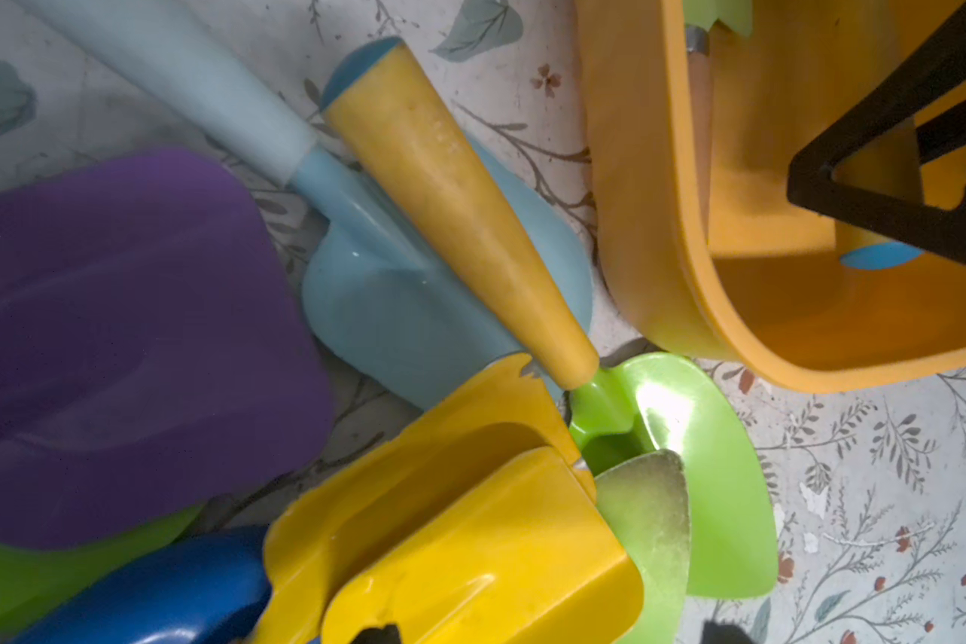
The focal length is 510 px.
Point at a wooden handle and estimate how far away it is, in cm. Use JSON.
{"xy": [386, 112], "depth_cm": 11.2}
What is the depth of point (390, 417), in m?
0.15
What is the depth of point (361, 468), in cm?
12.4
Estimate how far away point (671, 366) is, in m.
0.19
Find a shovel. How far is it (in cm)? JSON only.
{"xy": [657, 404], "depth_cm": 18.7}
